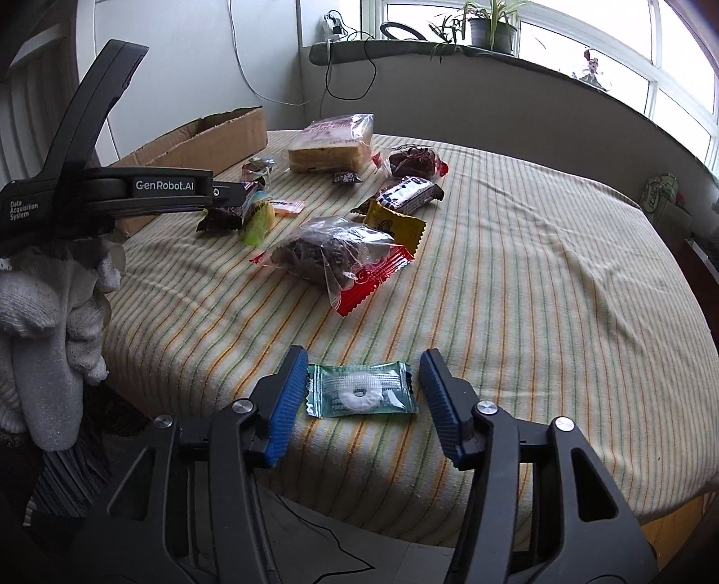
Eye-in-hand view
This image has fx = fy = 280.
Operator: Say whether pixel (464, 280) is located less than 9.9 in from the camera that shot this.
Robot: Yes.
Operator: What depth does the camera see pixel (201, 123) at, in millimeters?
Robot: Looks like 372 mm.
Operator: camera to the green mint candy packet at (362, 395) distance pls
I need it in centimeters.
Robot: Roughly 10.8 cm from the viewpoint.
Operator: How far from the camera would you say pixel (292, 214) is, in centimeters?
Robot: Depth: 21.4 cm.
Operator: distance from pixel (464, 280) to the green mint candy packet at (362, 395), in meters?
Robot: Approximately 0.095 m.
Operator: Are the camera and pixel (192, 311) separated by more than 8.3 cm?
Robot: Yes.
